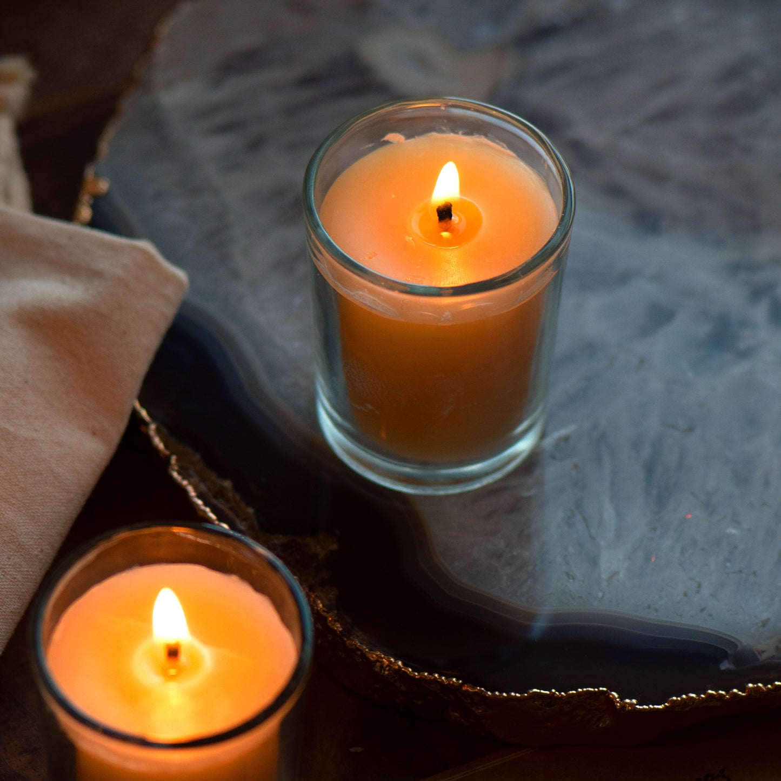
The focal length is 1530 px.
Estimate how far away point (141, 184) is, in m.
0.387
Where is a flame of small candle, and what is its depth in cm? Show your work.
Location: (446, 189)
Opposite edges: (440, 219), (451, 160)
Apparent size = √((451 - 440)² + (219 - 160)²) = 60 px
True size ≈ 1.2 cm
Depth = focal length × true size / apparent size = 1530 × 1.2 / 60 = 30.6 cm
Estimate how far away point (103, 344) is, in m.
0.342
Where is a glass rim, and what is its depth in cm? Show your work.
Location: (137, 739)
Opposite edges: (29, 635), (312, 642)
Apparent size = √((312 - 29)² + (642 - 635)²) = 283 px
True size ≈ 4.8 cm
Depth = focal length × true size / apparent size = 1530 × 4.8 / 283 = 26.0 cm
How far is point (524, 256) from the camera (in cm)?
30.2
